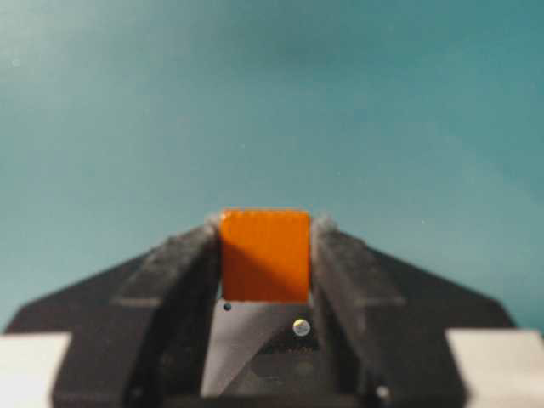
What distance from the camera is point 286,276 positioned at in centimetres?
14.6

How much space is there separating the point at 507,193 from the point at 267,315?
17.3 centimetres

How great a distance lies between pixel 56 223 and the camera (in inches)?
14.46

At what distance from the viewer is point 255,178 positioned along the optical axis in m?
0.360

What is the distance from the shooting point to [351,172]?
0.358 m

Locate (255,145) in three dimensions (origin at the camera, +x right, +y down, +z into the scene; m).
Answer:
(-0.009, -0.043, 0.360)

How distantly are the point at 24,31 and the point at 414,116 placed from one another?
0.859ft

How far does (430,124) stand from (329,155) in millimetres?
68

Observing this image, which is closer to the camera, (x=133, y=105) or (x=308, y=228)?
(x=308, y=228)

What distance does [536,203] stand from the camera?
1.158 feet

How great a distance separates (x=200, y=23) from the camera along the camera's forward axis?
1.178 feet

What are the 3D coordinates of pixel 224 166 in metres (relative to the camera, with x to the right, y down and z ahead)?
(-0.029, -0.030, 0.361)

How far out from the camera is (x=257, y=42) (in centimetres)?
35.8

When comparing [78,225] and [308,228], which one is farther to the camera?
[78,225]

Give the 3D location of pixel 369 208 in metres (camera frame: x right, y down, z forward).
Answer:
(0.065, -0.002, 0.358)

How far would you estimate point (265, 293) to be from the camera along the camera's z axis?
0.484ft

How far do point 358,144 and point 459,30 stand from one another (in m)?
0.097

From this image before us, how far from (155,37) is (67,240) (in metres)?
0.146

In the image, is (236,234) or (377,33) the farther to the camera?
(377,33)

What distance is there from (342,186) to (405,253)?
6.0 centimetres

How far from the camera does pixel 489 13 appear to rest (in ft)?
1.149
